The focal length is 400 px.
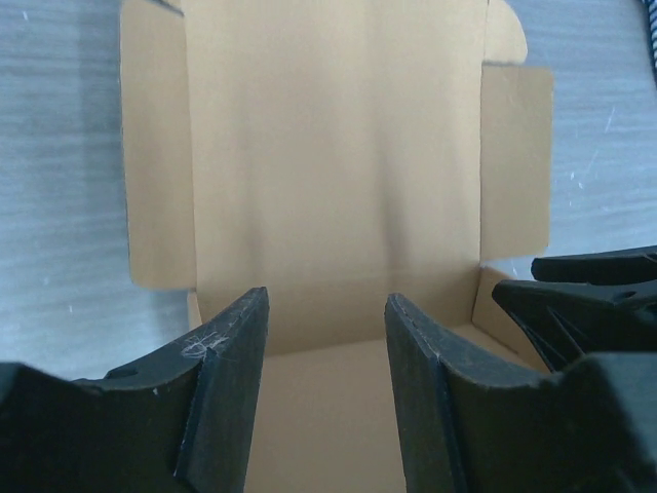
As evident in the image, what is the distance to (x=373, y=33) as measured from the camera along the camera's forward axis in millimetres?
313

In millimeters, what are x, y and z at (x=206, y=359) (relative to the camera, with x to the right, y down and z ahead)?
(-25, 23, 83)

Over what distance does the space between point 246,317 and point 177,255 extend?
18.2cm

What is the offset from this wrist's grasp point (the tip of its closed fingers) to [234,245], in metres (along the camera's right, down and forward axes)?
(-0.066, -0.019, 0.141)

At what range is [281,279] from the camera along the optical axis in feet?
1.010

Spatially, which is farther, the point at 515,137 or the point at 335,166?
the point at 515,137

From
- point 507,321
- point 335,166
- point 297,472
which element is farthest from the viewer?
point 507,321

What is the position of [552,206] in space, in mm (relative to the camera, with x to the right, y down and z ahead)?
(232, -43, 413)

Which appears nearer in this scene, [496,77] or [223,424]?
[223,424]

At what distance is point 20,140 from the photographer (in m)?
0.234

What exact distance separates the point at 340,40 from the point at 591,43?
287mm

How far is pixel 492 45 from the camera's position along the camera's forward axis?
0.359 m

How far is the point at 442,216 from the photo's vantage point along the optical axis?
0.360m

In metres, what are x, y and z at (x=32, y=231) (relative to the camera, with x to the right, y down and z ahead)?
(-0.180, -0.010, 0.242)

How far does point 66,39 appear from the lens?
237mm

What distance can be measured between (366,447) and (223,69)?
26.2 centimetres

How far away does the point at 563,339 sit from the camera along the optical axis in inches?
7.82

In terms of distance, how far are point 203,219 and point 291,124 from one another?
94 millimetres

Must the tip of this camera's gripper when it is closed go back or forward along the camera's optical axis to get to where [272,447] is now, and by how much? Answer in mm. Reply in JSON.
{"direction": "forward", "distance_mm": 76}

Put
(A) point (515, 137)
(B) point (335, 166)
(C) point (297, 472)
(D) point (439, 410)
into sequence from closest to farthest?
(D) point (439, 410) < (C) point (297, 472) < (B) point (335, 166) < (A) point (515, 137)

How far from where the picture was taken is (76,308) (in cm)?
25.6

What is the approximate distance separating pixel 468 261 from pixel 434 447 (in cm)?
31.8

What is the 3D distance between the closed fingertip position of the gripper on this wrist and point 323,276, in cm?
17.2

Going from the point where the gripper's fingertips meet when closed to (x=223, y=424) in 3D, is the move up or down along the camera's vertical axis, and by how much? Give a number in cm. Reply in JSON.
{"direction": "down", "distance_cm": 2.3}

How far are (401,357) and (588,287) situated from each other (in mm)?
127

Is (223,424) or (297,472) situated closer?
(223,424)

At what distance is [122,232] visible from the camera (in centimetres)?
26.1
